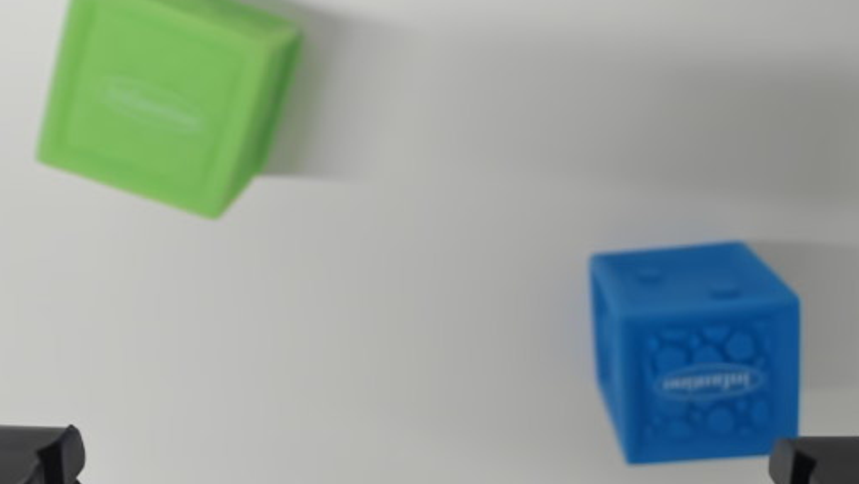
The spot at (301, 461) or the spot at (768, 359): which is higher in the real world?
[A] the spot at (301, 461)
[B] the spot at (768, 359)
[B]
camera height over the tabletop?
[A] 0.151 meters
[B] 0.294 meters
[B]
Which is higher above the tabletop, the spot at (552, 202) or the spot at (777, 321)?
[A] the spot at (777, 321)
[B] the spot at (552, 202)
[A]
